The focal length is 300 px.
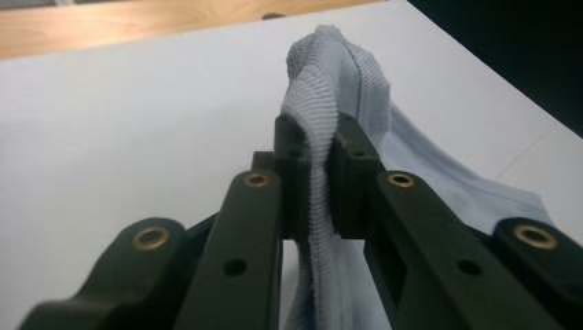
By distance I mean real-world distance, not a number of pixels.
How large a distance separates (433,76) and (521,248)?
1.241 ft

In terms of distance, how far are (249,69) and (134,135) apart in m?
0.13

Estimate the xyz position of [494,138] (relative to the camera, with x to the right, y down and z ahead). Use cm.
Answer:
(23.6, -3.2, 34.6)

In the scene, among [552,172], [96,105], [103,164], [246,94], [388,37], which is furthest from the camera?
[388,37]

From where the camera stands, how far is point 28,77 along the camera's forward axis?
22.3 cm

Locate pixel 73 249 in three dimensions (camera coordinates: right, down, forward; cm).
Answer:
(-12.4, 4.8, 16.8)

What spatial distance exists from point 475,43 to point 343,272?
21.49 inches

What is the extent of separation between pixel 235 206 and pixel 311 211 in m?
0.03

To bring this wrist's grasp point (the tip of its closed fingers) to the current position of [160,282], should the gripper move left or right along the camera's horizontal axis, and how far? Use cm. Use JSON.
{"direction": "left", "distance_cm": 2.8}

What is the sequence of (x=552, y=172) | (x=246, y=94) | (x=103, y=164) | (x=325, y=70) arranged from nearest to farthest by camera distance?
(x=325, y=70) → (x=103, y=164) → (x=246, y=94) → (x=552, y=172)

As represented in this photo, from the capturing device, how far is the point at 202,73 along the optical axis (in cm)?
27.6

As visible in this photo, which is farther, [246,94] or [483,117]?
[483,117]

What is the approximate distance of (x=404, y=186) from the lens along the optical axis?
0.08 metres

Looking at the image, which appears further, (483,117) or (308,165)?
(483,117)

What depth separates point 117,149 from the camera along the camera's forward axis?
211mm

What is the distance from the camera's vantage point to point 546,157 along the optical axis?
35.0cm

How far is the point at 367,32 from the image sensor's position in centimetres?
40.4

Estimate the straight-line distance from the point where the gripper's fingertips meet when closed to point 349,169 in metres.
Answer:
0.03

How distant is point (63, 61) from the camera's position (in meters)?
0.24

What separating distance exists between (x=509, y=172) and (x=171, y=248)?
363mm

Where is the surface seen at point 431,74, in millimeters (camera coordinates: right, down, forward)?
(182, -118, 387)

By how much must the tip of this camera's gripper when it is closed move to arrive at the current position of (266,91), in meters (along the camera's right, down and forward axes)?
(-0.029, -0.066, 0.178)

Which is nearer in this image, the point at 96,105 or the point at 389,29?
the point at 96,105

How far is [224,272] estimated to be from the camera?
0.05 meters

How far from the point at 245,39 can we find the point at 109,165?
0.20 metres

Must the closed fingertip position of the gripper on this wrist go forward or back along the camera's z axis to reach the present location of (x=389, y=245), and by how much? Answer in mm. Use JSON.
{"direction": "back", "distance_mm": 29}

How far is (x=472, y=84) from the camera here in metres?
0.40
